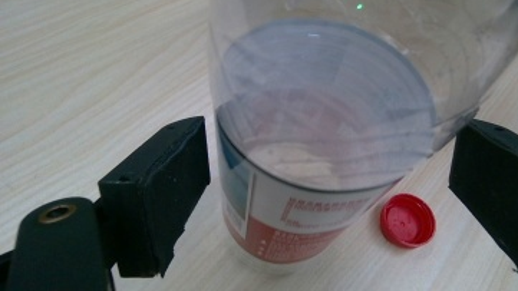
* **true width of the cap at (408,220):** 3.3cm.
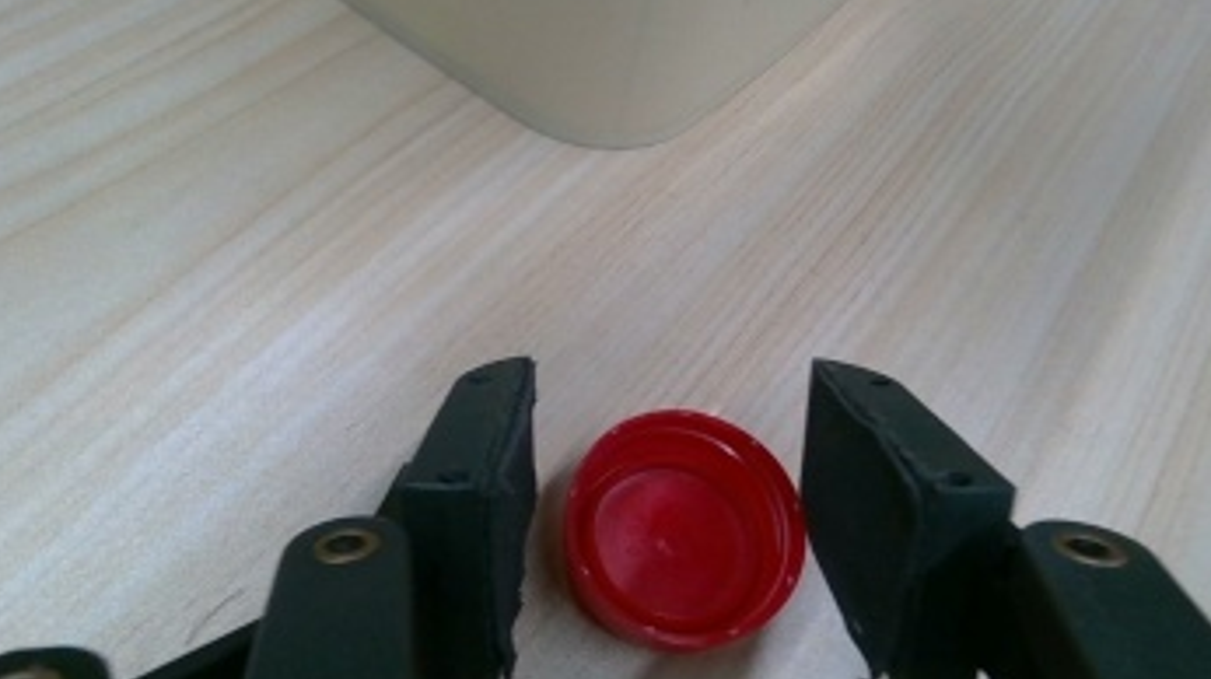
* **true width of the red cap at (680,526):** 3.5cm.
